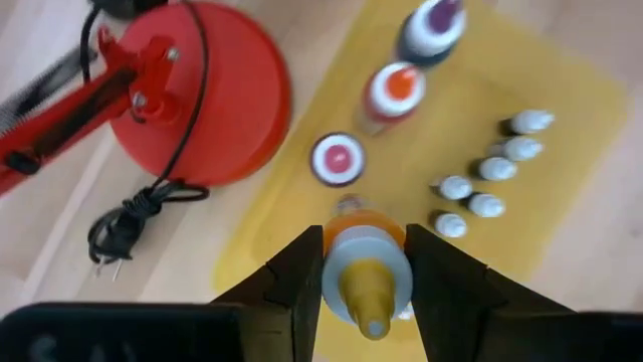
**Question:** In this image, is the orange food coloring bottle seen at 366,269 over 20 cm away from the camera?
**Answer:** no

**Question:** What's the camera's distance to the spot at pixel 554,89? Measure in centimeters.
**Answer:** 27.8 cm

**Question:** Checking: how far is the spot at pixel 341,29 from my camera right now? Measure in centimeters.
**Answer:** 27.6 cm

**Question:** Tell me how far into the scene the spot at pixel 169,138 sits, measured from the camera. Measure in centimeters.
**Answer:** 24.6 cm

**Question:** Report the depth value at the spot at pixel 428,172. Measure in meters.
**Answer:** 0.279 m

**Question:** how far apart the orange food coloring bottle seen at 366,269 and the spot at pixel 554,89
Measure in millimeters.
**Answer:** 289 mm

